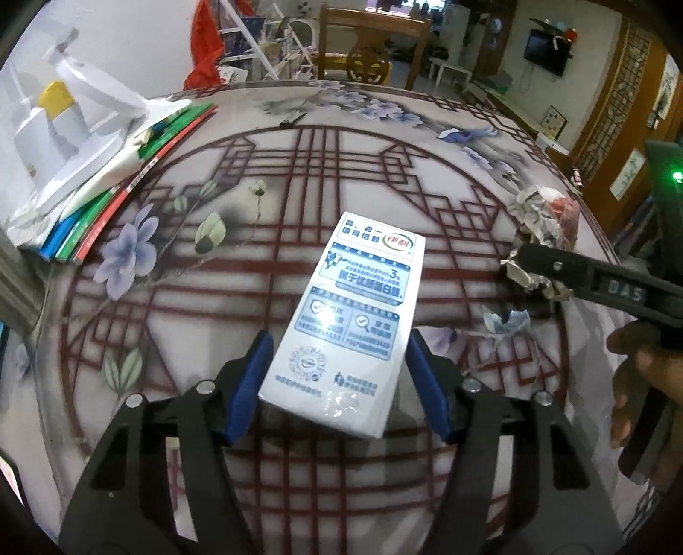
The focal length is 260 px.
<question>the depth at pixel (456,323) in m? Format: JSON</question>
<answer>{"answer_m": 0.156}</answer>
<question>How far does pixel (169,357) lie from the point of view of this shot in m? Format: JSON</question>
<answer>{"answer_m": 0.125}</answer>
<question>camera to pixel (390,379) distance pls
Report lengths in m. Format: JSON</question>
<answer>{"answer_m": 0.096}</answer>
